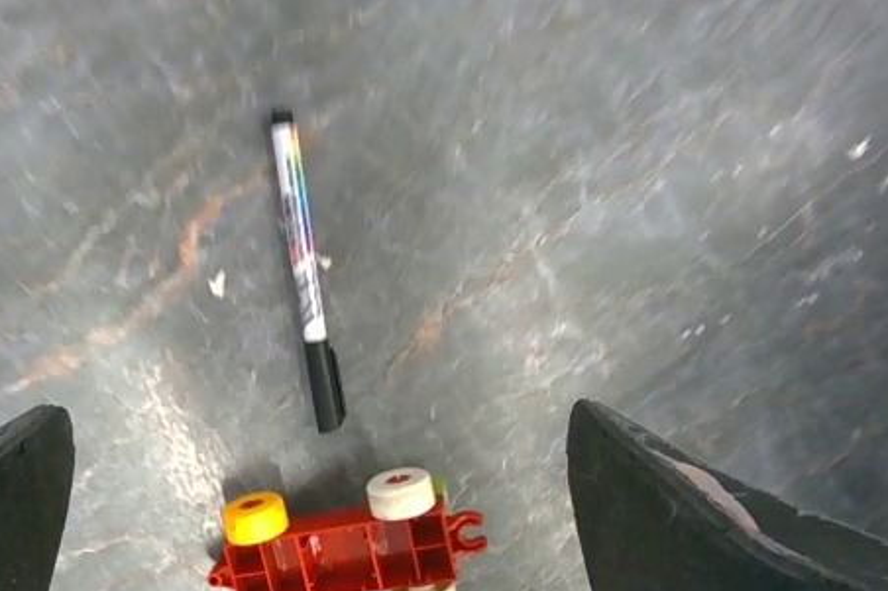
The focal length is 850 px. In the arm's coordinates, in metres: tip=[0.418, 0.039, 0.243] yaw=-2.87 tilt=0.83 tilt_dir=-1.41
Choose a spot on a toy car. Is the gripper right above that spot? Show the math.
Toy car: pixel (374, 548)
Going straight down, the gripper lands at: (261, 325)
Gap right in the image: about 0.044 m
Gap up in the image: about -0.091 m
Image right, in the arm's axes = (cos(yaw), sin(yaw)) = (cos(-2.87), sin(-2.87)) = (-0.963, -0.268)
Image up, in the arm's axes = (-sin(yaw), cos(yaw)) = (0.268, -0.963)
Move = gap right * image right + gap up * image up = 0.044 * (-0.963, -0.268) + (-0.091) * (0.268, -0.963) = (-0.067, 0.076) m
New position = tip + move = (0.418, 0.039) + (-0.067, 0.076) = (0.351, 0.115) m
Length of the move = sqrt((-0.067)^2 + 0.076^2) = 0.101 m
Lined up (within 0.02 m)? 0.101 >= 0.02, so no
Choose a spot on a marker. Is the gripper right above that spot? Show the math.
Marker: pixel (281, 130)
Going straight down, the gripper lands at: (261, 325)
Gap right in the image: about 0.009 m
Gap up in the image: about 0.085 m
Image right, in the arm's axes = (cos(yaw), sin(yaw)) = (cos(-2.87), sin(-2.87)) = (-0.963, -0.268)
Image up, in the arm's axes = (-sin(yaw), cos(yaw)) = (0.268, -0.963)
Move = gap right * image right + gap up * image up = 0.009 * (-0.963, -0.268) + 0.085 * (0.268, -0.963) = (0.014, -0.084) m
New position = tip + move = (0.418, 0.039) + (0.014, -0.084) = (0.432, -0.045) m
Length of the move = sqrt(0.014^2 + (-0.084)^2) = 0.085 m
Lined up (within 0.02 m)? 0.085 >= 0.02, so no
